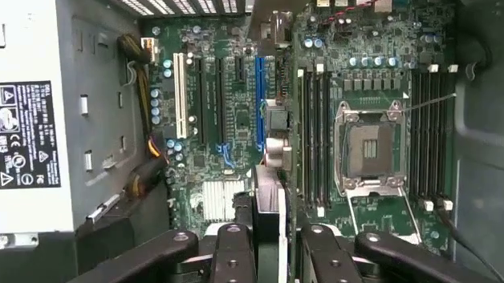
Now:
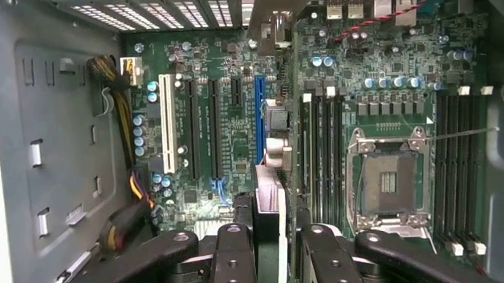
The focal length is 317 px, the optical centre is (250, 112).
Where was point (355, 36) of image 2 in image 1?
[341, 21]
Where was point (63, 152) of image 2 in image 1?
[101, 109]
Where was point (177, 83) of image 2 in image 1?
[189, 61]
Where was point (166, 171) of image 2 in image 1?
[179, 136]
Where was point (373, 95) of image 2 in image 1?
[357, 72]
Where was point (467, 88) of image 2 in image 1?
[436, 66]
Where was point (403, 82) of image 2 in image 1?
[382, 61]
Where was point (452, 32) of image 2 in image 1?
[424, 19]
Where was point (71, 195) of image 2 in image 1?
[106, 145]
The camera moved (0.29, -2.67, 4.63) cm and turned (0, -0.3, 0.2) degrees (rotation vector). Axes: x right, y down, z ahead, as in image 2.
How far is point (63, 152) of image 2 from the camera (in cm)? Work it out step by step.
Match in image 1: (101, 109)
Lens distortion: small
Without the rotation = (101, 109) rotated by (0, 0.3, -0.2) degrees = (103, 110)
Parallax in y = 110 − 152 = -42 px
Pixels from centre = 110 − 112 = -2 px
Depth = (focal length × move down − pixels from centre × move ahead) / parallax = (317 × (-2.67) − (-2) × 4.63) / (-42) = (-846.39 − (-9.26)) / (-42) = -837.13 / (-42) = 19.9 cm
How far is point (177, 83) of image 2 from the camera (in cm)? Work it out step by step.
Match in image 1: (189, 61)
Lens distortion: small
Without the rotation = (189, 61) rotated by (0, 0.3, -0.2) degrees = (191, 61)
Parallax in y = 61 − 83 = -22 px
Pixels from centre = 61 − 112 = -51 px
Depth = (focal length × move down − pixels from centre × move ahead) / parallax = (317 × (-2.67) − (-51) × 4.63) / (-22) = (-846.39 − (-236.13)) / (-22) = -610.26 / (-22) = 27.7 cm
